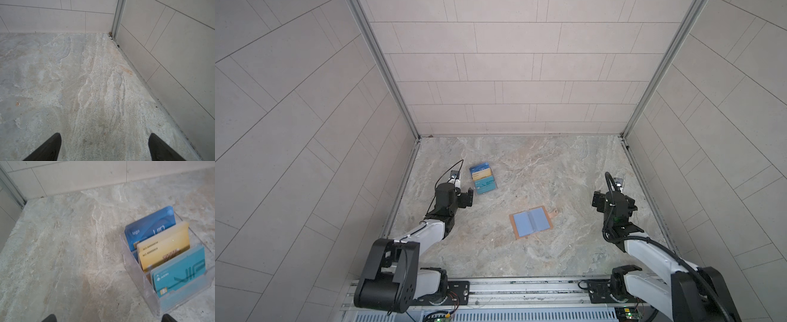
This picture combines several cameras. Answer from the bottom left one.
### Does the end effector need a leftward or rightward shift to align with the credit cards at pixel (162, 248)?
I'd say right.

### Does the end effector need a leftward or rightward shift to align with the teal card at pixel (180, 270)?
I'd say right.

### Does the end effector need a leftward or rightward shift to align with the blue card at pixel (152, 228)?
I'd say right.

